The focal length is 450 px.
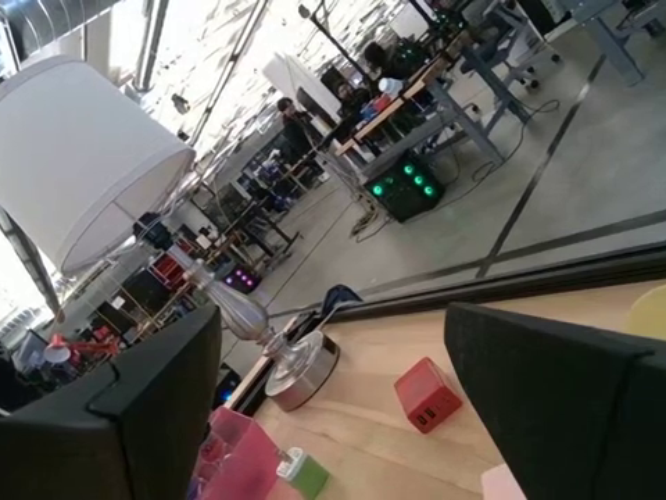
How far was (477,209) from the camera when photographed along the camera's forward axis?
2964mm

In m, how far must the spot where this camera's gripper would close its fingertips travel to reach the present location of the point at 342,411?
0.470

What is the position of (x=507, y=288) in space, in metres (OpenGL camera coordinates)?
(0.172, -0.038, -0.463)

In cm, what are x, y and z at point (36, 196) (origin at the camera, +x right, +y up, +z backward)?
(-36.1, 6.5, -51.9)

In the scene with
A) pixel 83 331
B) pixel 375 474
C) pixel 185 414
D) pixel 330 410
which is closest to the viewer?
pixel 185 414

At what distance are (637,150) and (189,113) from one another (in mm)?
3924

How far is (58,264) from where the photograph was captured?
0.543 m

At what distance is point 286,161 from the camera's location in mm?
5031

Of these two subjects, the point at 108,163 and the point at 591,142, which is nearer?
the point at 108,163

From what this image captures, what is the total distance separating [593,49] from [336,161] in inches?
83.89

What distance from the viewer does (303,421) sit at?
0.600 m

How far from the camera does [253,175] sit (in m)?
5.015

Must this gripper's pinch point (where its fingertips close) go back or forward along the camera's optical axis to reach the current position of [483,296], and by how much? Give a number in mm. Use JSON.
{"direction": "forward", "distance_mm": 386}

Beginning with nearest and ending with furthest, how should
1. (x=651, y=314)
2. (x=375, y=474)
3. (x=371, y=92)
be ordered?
(x=651, y=314), (x=375, y=474), (x=371, y=92)

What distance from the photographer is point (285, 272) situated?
5105mm

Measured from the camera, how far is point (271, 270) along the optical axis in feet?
17.439

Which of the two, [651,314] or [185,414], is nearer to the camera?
[185,414]

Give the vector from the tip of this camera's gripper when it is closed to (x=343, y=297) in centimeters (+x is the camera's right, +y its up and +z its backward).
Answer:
(1.5, -6.6, -68.9)

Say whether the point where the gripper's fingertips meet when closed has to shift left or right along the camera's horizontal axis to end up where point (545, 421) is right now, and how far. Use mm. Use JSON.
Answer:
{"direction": "right", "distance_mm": 33}

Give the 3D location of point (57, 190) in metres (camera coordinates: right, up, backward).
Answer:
(-0.330, 0.071, -0.513)

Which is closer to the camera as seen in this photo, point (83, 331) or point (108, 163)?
point (108, 163)

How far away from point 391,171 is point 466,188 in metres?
0.559

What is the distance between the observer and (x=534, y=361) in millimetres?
78

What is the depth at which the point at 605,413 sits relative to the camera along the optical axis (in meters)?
0.064

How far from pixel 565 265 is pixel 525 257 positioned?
6.179 feet

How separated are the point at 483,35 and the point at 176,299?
3505mm

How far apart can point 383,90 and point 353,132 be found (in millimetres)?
382
